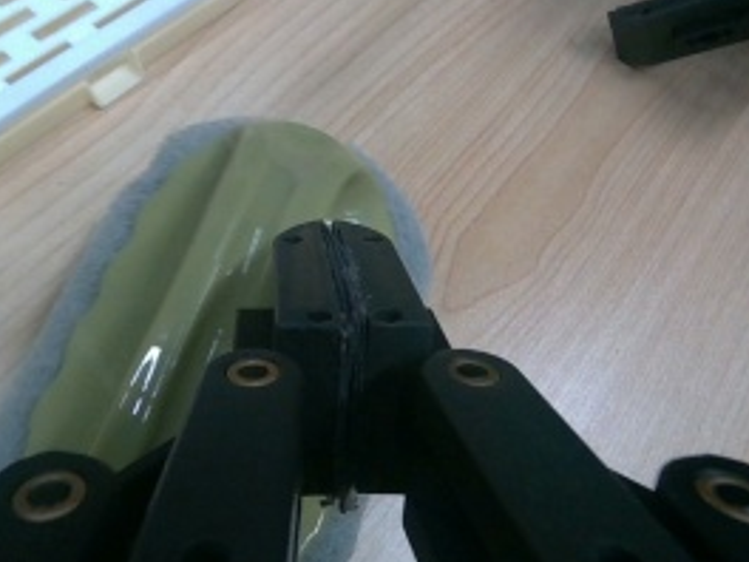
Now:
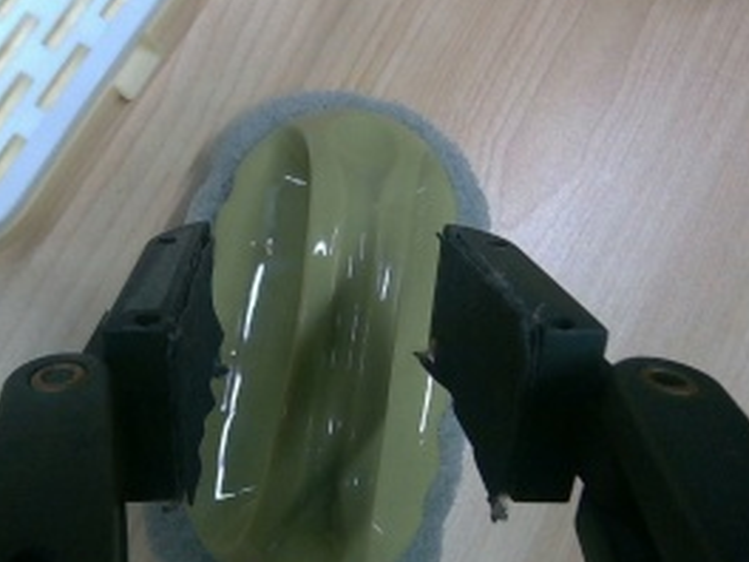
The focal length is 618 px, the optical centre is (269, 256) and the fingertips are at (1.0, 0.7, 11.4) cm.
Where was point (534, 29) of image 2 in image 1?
[501, 141]
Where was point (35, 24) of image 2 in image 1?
[30, 17]
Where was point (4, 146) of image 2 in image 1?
out of view
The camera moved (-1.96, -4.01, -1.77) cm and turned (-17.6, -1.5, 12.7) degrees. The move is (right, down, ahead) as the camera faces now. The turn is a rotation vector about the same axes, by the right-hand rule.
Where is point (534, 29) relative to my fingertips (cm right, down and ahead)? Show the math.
In image 1: (501, 141)
Lens distortion: small
Corrected for the turn = (501, 141) rotated by (17.6, 1.5, -12.7) degrees = (493, -136)
Disparity in y = -136 - 29 = -165 px
Pixels from centre = -136 - 256 = -392 px
Depth = (focal length * move down - pixels from centre * move ahead) / disparity = (618 * (-4.01) - (-392) * (-1.77)) / (-165) = (-2478.18 - 693.84) / (-165) = -3172.02 / (-165) = 19.2 cm
Right of the camera = (x - centre x) * depth / focal length = (534 - 269) * 19.2 / 618 = 8.2 cm
Down from the camera = (y - centre y) * depth / focal length = (29 - 256) * 19.2 / 618 = -7.1 cm
Offset = (right, down, depth) - fingertips = (8.2, -7.1, 19.2) - (1.0, 0.7, 11.4) = (7.2, -7.8, 7.8) cm
Would the fingertips close on that exact spot? no
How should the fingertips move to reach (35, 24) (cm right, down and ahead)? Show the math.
In image 1: (30, 17)
Lens distortion: small
Corrected for the turn = (30, 17) rotated by (17.6, 1.5, -12.7) degrees = (-69, -160)
Disparity in y = -160 - 24 = -184 px
Pixels from centre = -160 - 256 = -416 px
Depth = (focal length * move down - pixels from centre * move ahead) / disparity = (618 * (-4.01) - (-416) * (-1.77)) / (-184) = (-2478.18 - 736.32) / (-184) = -3214.5 / (-184) = 17.5 cm
Right of the camera = (x - centre x) * depth / focal length = (35 - 269) * 17.5 / 618 = -6.6 cm
Down from the camera = (y - centre y) * depth / focal length = (24 - 256) * 17.5 / 618 = -6.6 cm
Offset = (right, down, depth) - fingertips = (-6.6, -6.6, 17.5) - (1.0, 0.7, 11.4) = (-7.6, -7.3, 6.1) cm
Would the fingertips close on that exact spot? no
